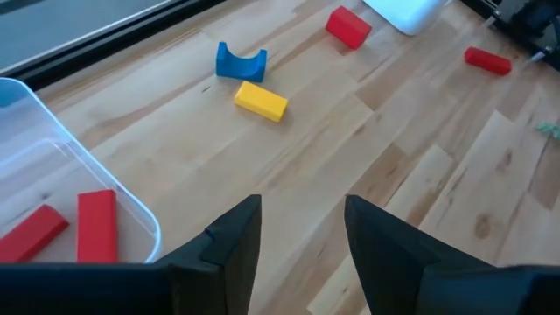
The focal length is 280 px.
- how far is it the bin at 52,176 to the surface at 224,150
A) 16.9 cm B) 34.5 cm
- A)
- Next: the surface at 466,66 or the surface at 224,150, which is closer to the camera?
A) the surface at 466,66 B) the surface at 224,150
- B)
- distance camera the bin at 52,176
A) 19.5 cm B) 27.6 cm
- B)
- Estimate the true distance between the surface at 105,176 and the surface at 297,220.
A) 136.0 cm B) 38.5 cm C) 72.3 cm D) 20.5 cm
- D)
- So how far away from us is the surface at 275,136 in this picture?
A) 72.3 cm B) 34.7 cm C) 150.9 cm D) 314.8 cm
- B)
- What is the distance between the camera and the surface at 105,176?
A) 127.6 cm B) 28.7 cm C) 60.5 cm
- B)
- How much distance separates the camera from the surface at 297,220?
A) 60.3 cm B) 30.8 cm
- B)
